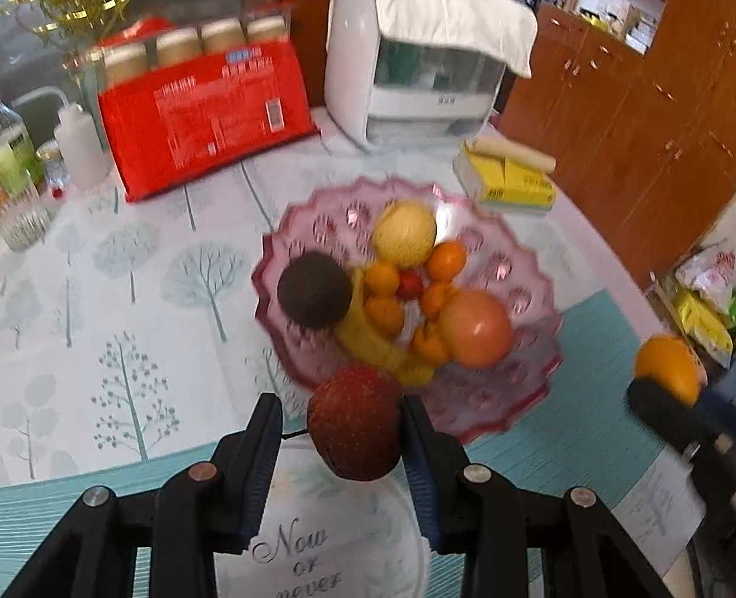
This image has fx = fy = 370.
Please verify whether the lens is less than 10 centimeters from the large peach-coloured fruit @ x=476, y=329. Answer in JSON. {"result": false}
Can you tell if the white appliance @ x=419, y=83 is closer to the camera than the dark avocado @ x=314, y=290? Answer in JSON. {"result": false}
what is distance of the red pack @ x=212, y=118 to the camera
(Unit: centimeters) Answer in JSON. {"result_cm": 38.6}
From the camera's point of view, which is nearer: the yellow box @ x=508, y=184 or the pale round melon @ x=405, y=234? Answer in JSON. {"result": "pale round melon"}
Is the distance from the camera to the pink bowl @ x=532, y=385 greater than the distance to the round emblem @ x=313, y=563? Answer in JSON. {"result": true}
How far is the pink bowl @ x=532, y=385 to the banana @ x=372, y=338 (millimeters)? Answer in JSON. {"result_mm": 136}
